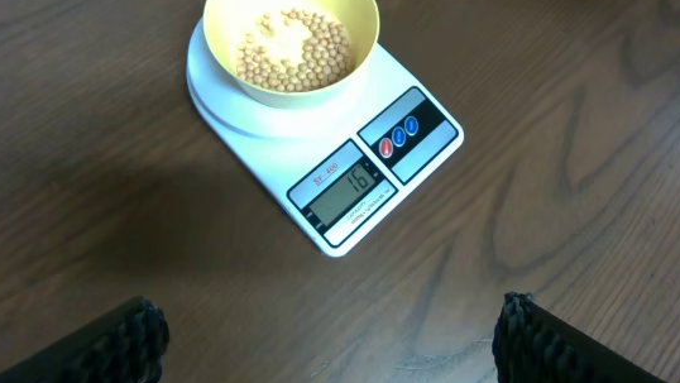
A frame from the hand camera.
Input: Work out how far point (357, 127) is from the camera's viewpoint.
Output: 0.324 m
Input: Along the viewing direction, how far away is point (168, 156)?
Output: 0.327 m
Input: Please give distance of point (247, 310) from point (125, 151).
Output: 0.160 m
